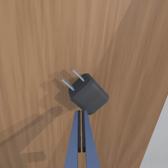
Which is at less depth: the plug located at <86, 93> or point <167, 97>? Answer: the plug located at <86, 93>
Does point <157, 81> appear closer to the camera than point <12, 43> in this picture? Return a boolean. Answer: false
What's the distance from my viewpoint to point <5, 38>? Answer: 98 mm
